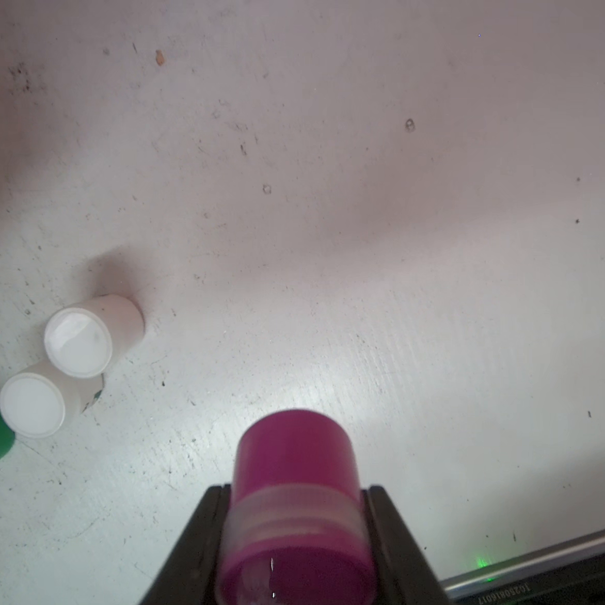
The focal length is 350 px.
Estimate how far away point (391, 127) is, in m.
0.175
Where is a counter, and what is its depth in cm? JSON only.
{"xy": [467, 269], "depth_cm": 18.8}
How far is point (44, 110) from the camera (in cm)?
17.4
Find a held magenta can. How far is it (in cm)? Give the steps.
Location: (294, 456)
Edges: (227, 514), (363, 514)
Span in pixels = 363 - 227 = 136 px
Actual span: about 3.0 cm
Distance from the camera = focal length * actual span / span in pixels = 350 * 3.0 / 136 = 7.7 cm
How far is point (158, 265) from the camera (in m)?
0.188
